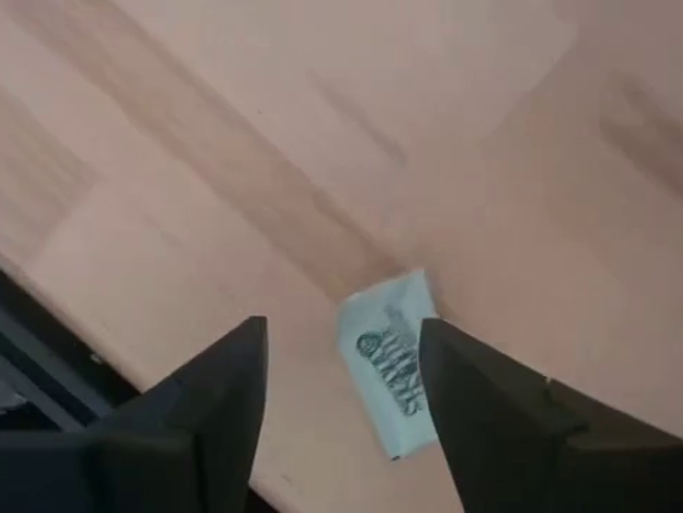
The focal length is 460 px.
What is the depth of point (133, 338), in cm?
17.5
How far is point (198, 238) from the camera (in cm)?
16.9
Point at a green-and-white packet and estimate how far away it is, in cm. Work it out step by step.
Location: (394, 361)
Endpoints: (373, 285), (426, 445)
Span in pixels = √((426 - 373)² + (445 - 285)²) = 169 px
Actual span ≈ 6.1 cm
Distance from the camera = focal length · actual span / span in pixels = 460 · 6.1 / 169 = 16.6 cm
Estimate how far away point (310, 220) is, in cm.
16.4
